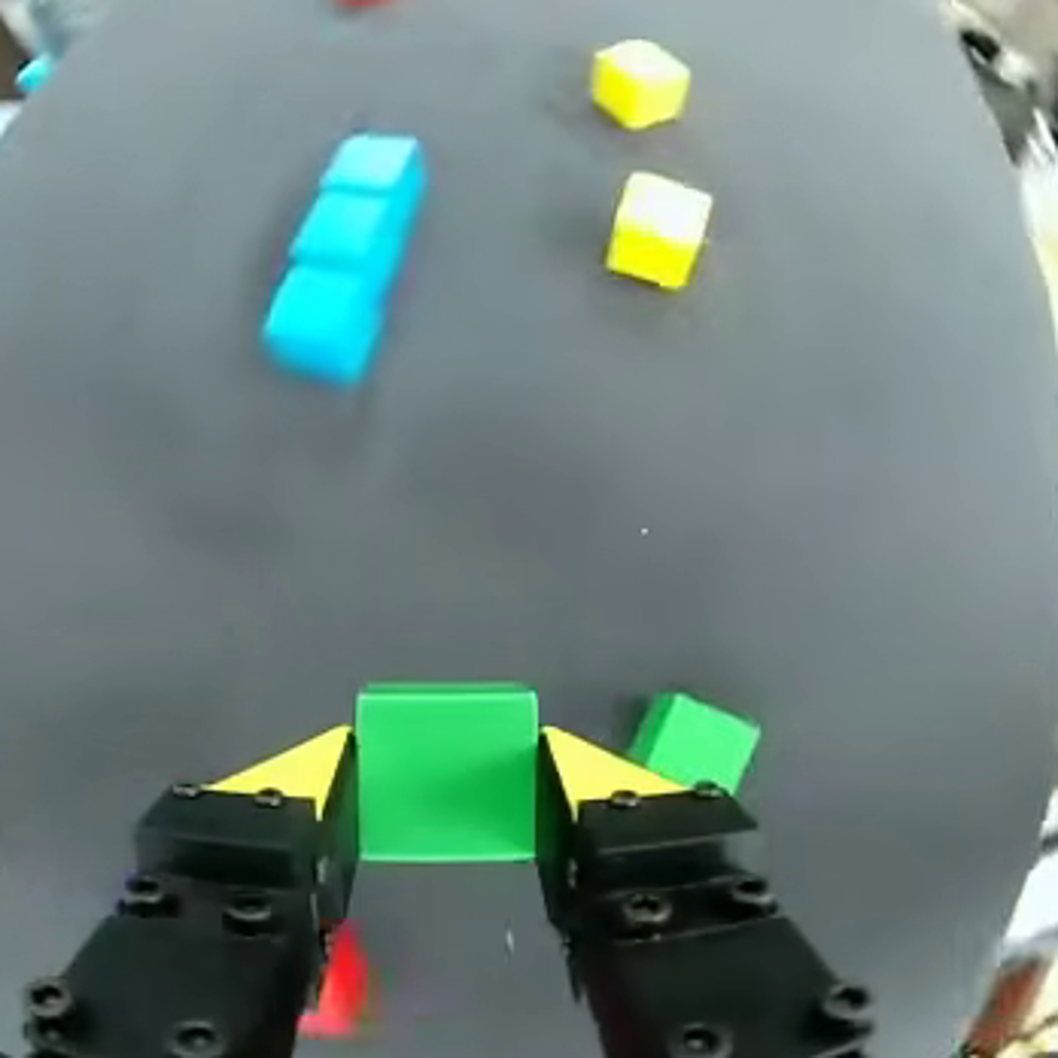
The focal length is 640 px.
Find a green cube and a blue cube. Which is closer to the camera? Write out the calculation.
Green cube: pixel (448, 752), depth ≈ 9.9 cm
Blue cube: pixel (326, 314), depth ≈ 21.6 cm
Compare the depths: 9.9 < 21.6
Closer: green cube
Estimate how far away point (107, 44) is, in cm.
34.6
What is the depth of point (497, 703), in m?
0.102
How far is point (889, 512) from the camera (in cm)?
20.4
